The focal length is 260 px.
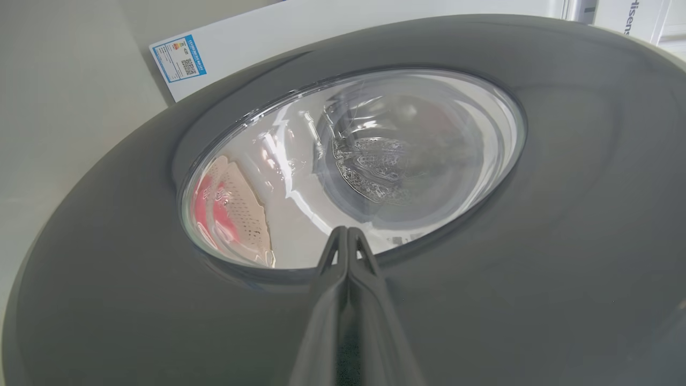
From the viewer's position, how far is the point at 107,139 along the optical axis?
428mm

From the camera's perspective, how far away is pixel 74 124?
389mm

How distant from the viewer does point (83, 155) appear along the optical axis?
1.300 ft

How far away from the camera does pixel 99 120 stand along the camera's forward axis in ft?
1.374

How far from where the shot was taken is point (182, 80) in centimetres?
47.0
